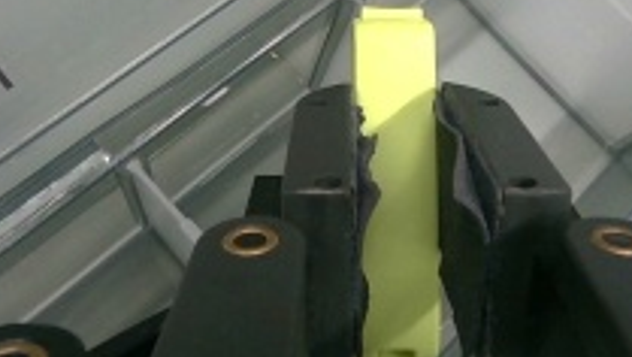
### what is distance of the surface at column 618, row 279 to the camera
7 cm

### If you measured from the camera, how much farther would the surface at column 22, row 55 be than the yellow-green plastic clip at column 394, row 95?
5 cm

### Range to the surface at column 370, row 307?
9 cm

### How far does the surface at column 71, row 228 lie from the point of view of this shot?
14 cm

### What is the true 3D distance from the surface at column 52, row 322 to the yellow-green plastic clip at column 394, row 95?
8 cm

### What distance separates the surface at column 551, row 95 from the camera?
17 cm

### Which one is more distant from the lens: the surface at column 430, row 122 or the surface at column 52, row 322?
The surface at column 52, row 322

